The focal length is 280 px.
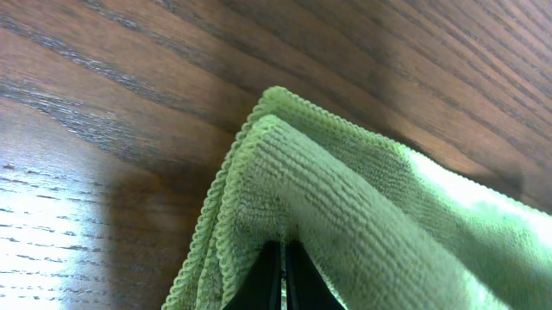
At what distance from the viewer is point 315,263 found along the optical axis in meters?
0.090

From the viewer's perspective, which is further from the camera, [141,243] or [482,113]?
[482,113]

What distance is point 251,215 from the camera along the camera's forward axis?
8.5 cm

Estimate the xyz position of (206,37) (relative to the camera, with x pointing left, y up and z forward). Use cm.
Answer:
(2.1, 3.5, 8.2)

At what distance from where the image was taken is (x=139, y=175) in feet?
0.265

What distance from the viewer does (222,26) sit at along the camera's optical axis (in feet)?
0.274

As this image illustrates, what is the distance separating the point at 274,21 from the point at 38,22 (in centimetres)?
6.2

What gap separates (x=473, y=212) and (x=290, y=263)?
97 millimetres

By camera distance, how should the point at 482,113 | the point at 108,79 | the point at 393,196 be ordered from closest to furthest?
the point at 108,79 < the point at 393,196 < the point at 482,113

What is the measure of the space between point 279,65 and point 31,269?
0.091m

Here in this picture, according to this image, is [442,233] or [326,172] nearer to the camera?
[326,172]

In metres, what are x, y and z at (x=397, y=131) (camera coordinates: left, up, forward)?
(-0.049, 0.010, 0.114)

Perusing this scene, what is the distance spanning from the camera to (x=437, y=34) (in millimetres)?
116

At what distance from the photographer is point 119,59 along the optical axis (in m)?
0.075

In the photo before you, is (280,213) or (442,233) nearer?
(280,213)

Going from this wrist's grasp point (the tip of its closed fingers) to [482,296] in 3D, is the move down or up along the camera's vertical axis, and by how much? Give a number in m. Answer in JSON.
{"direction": "down", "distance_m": 0.033}

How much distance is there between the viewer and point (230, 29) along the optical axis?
85 millimetres

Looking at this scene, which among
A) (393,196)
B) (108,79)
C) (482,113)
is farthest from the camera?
(482,113)

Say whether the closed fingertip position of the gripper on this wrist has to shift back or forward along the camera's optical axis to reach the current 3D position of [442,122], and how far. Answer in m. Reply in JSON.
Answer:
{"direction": "forward", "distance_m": 0.028}

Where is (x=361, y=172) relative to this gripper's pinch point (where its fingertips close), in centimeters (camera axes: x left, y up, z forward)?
(-3.2, 2.7, 0.9)

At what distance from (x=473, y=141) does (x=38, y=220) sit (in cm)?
16.9

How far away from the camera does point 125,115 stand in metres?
0.077

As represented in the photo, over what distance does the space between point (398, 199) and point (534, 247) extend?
90mm

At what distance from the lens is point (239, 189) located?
84 millimetres

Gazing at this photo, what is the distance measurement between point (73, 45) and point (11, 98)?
0.019 meters

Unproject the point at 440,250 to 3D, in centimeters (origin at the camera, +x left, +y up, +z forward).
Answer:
(-6.5, -3.8, 11.2)

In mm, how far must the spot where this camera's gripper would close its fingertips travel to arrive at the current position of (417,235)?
53
